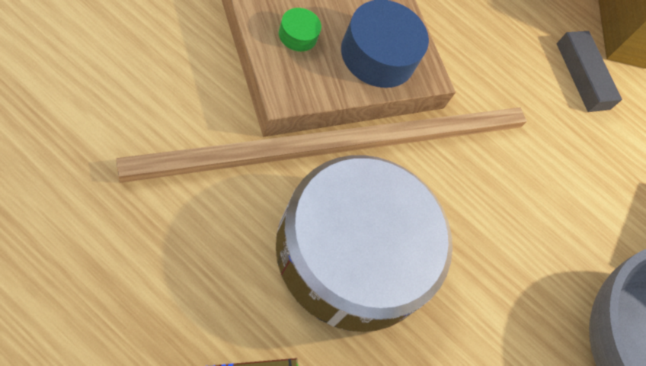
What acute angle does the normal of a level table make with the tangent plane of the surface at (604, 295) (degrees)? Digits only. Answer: 6
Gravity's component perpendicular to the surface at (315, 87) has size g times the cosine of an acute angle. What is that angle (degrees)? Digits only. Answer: 0
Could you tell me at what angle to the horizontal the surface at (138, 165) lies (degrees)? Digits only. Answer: 0
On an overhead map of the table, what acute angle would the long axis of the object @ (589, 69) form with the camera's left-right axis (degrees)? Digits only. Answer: 76
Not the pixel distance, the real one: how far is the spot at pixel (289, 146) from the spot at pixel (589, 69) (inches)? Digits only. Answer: 8
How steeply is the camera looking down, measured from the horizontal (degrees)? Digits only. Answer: 61
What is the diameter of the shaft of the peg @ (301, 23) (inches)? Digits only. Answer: 1
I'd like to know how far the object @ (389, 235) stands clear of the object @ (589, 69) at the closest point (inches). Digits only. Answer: 6
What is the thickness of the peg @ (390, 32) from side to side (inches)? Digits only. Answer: 2
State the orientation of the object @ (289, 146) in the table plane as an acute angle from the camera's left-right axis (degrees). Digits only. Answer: 16
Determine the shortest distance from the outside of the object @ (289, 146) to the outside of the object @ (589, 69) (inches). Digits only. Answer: 2
